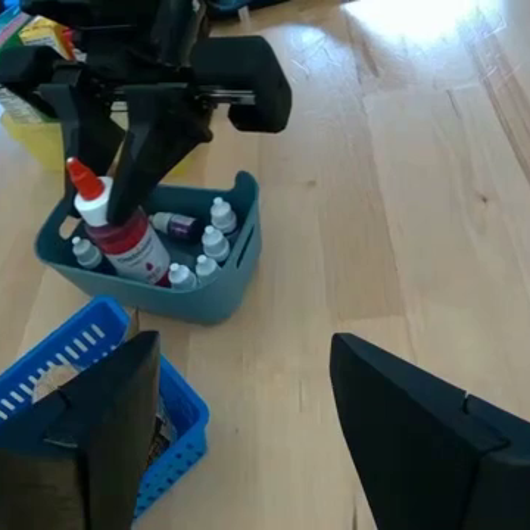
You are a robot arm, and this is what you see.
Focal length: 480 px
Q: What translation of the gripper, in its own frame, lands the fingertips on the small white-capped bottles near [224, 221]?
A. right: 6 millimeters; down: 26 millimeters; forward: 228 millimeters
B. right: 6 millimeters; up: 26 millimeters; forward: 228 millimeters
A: A
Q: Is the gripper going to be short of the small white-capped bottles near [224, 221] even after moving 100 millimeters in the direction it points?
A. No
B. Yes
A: B
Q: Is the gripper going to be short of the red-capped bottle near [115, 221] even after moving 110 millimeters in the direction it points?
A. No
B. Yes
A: B
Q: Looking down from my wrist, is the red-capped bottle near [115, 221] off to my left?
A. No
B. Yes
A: B
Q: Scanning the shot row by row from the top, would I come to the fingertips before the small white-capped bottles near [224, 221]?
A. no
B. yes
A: A
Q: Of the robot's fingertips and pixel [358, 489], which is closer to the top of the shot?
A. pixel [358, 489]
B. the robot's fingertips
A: B
